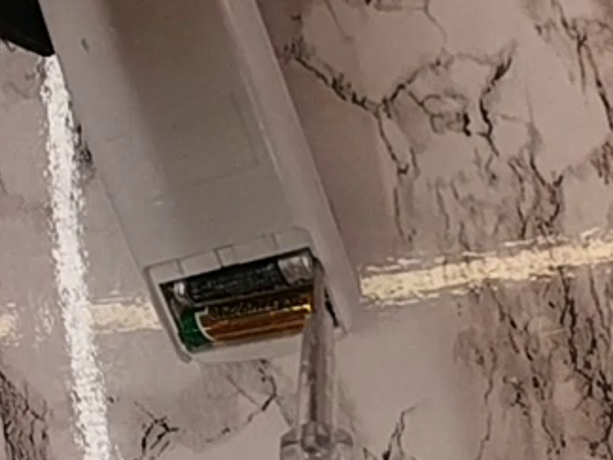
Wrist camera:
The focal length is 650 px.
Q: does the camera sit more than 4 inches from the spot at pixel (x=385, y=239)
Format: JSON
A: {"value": true}
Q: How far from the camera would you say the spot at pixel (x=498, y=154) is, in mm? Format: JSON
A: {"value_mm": 189}
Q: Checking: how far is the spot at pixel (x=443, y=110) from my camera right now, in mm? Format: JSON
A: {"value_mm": 191}
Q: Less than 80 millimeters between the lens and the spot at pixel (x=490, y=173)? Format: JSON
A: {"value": false}
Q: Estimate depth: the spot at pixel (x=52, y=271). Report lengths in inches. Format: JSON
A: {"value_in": 7.5}
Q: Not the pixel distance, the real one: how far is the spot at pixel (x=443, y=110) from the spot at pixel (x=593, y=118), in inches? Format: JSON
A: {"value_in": 1.9}
